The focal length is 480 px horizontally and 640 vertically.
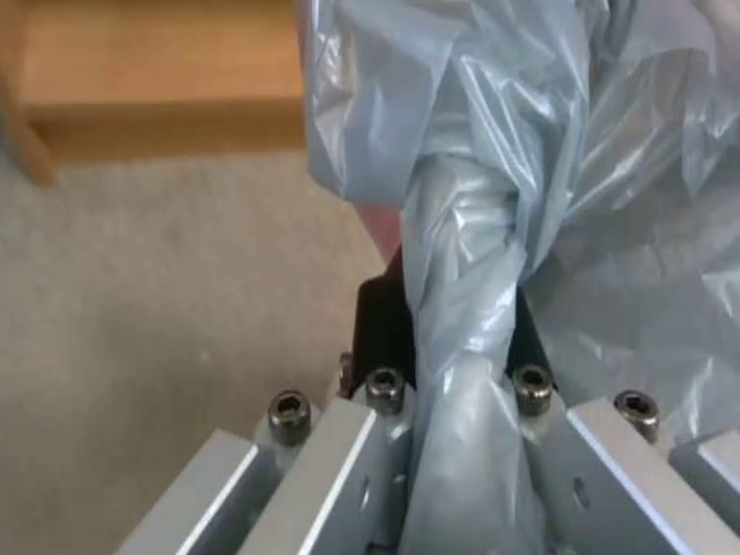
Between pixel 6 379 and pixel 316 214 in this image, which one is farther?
pixel 316 214

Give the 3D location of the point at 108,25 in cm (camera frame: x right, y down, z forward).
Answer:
(-20.4, -14.8, 37.8)

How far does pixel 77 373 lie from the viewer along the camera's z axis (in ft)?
1.145

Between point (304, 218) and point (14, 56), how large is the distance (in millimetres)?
221

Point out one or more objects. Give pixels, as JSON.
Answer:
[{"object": "garbage bag", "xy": [464, 301]}]

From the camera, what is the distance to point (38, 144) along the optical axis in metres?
0.363

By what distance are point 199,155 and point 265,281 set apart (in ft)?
0.341

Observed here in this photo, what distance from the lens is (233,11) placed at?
16.17 inches

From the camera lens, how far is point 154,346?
366mm

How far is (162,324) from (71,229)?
94mm

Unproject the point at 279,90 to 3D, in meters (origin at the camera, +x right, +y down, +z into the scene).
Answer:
(-0.073, -0.114, 0.390)

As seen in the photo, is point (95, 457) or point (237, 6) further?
point (237, 6)

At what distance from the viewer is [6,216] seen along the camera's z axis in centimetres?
37.5

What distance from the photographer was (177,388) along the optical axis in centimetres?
36.0

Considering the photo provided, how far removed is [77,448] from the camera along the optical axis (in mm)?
334

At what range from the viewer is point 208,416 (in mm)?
358

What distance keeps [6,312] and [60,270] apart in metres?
0.039
